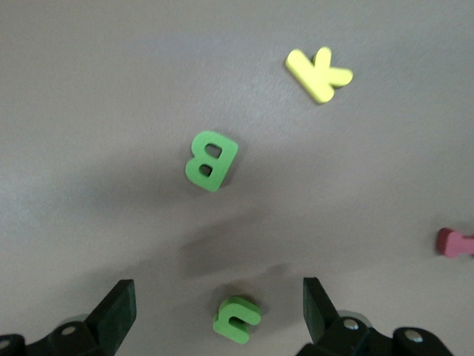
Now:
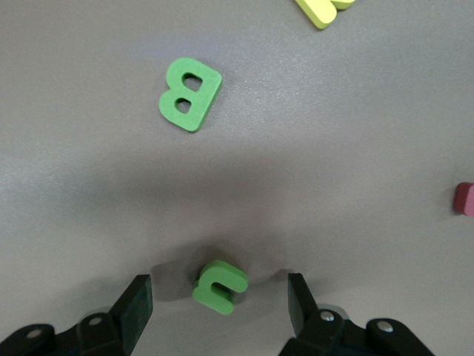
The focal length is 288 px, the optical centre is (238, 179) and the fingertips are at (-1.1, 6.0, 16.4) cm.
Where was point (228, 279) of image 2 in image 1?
[243, 314]
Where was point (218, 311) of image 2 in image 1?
[235, 341]
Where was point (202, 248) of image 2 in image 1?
[221, 286]
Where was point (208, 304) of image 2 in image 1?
[226, 335]
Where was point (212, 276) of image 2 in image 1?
[230, 311]
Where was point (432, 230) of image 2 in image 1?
[418, 268]
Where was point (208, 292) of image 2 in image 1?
[226, 325]
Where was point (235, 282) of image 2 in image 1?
[250, 316]
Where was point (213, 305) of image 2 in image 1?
[231, 336]
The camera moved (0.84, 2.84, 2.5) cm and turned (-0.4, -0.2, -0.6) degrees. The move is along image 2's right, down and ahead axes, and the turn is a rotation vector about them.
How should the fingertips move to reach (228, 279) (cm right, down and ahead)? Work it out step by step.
Same point in image 1: (243, 314)
Lens distortion: small
Without the rotation = (243, 314) rotated by (0.4, 0.2, 0.6) degrees = (243, 312)
Shift in y = 312 - 279 = 33 px
Pixels from centre = 312 - 179 = 133 px
Depth = (focal length * move down - pixels from centre * move ahead) / shift = (288 * 2.84 - 133 * 2.5) / 33 = (817.92 - 332.5) / 33 = 485.42 / 33 = 14.7 cm
Right of the camera = (x - centre x) * depth / focal length = (228 - 238) * 14.7 / 288 = -0.5 cm
Down from the camera = (y - centre y) * depth / focal length = (279 - 179) * 14.7 / 288 = 5.1 cm
From the fingertips = (right, down, depth) - fingertips = (-0.5, 5.1, 14.7) - (-1.1, 6.0, 16.4) = (0.6, -0.9, -1.7) cm
Between the fingers? yes
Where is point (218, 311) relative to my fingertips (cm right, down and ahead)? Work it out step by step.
Same point in image 1: (235, 341)
Lens distortion: small
Without the rotation = (235, 341) rotated by (0.4, 0.2, 0.6) degrees = (234, 338)
Shift in y = 338 - 311 = 27 px
Pixels from centre = 338 - 179 = 159 px
Depth = (focal length * move down - pixels from centre * move ahead) / shift = (288 * 2.84 - 159 * 2.5) / 27 = (817.92 - 397.5) / 27 = 420.42 / 27 = 15.6 cm
Right of the camera = (x - centre x) * depth / focal length = (218 - 238) * 15.6 / 288 = -1.1 cm
Down from the camera = (y - centre y) * depth / focal length = (311 - 179) * 15.6 / 288 = 7.1 cm
From the fingertips = (right, down, depth) - fingertips = (-1.1, 7.1, 15.6) - (-1.1, 6.0, 16.4) = (0.0, 1.1, -0.8) cm
Between the fingers? maybe
